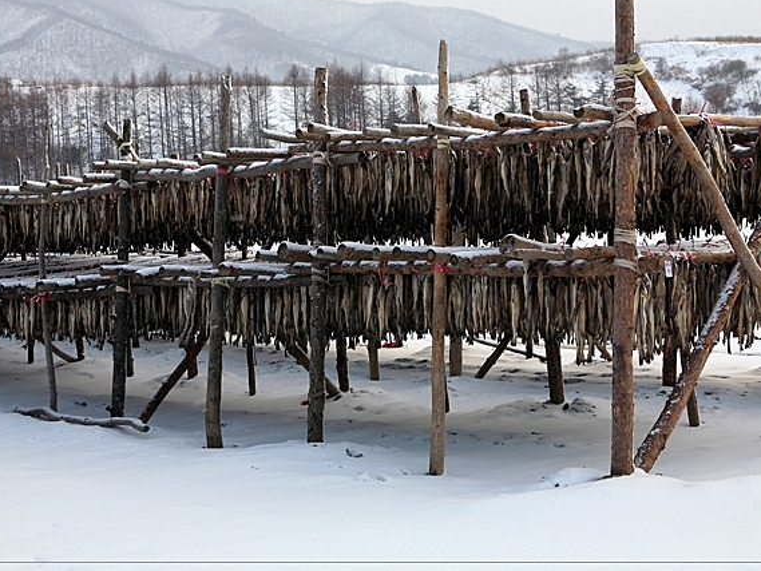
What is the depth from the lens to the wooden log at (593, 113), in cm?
625.4
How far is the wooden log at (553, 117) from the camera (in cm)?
641.2
